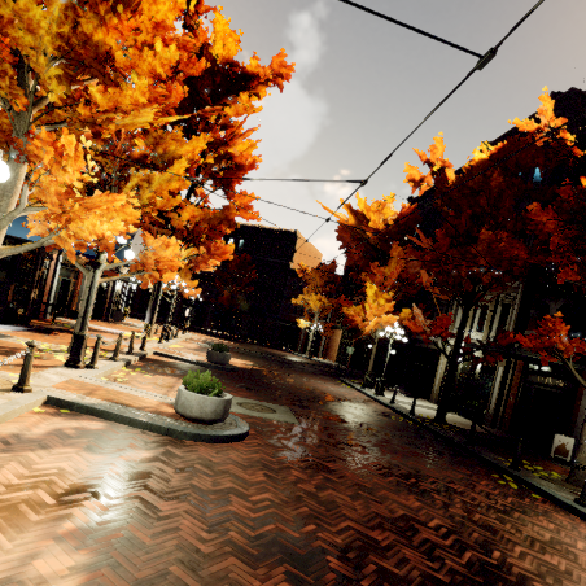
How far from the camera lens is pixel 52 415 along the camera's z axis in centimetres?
662

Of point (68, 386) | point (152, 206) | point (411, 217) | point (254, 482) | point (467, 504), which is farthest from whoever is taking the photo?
point (411, 217)

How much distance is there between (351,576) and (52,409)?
18.6 feet

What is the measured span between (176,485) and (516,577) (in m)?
4.16

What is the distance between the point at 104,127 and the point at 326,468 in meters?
6.86

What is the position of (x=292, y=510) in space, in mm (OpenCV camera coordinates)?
(-5, 2728, 4901)

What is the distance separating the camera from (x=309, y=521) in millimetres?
4672

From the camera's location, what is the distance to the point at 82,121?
7300 mm

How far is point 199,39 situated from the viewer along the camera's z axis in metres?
21.2

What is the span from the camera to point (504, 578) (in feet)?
13.9

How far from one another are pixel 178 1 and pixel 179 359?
40.0ft

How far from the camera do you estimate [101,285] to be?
90.2 ft

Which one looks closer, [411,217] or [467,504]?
[467,504]

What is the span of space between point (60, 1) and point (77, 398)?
5944 mm

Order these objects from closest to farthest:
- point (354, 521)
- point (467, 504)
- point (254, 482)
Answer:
point (354, 521), point (254, 482), point (467, 504)

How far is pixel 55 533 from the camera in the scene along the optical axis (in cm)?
346

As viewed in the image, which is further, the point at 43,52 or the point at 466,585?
the point at 43,52

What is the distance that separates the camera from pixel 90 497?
421cm

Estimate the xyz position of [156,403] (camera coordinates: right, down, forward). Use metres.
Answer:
(-2.77, 2.30, 8.36)

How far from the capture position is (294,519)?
4665 mm

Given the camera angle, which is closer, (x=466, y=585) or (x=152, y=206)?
(x=466, y=585)

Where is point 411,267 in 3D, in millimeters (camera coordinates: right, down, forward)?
(4143, -799, 14426)

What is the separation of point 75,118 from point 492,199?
1140cm
